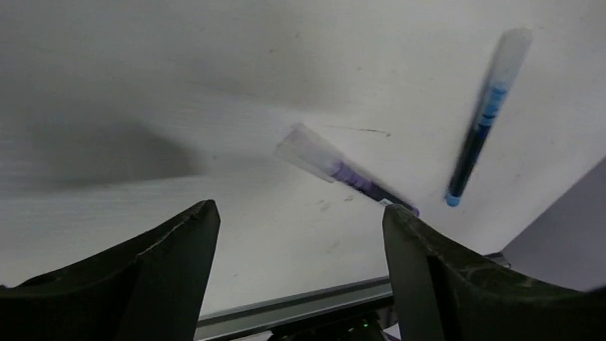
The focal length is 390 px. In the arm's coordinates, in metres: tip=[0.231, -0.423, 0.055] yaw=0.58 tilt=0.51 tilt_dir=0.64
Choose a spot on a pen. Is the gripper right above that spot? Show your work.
Pen: at (513, 46)
Spot straight below the gripper: (262, 148)
Gap right in the image ≈ 0.136 m
Gap up in the image ≈ 0.014 m
Image right, in the arm's axes = (cos(yaw), sin(yaw)) = (cos(0.58), sin(0.58)) = (0.836, 0.548)
Image up, in the arm's axes = (-sin(yaw), cos(yaw)) = (-0.548, 0.836)
Move = gap right × image right + gap up × image up = 0.136 × (0.836, 0.548) + 0.014 × (-0.548, 0.836) = (0.106, 0.086) m
Target = tip + move = (0.231, -0.423) + (0.106, 0.086) = (0.337, -0.337) m
Length of the move = √(0.106² + 0.086²) = 0.136 m
Lined up (within 0.02 m)? 0.136 ≥ 0.02, so no
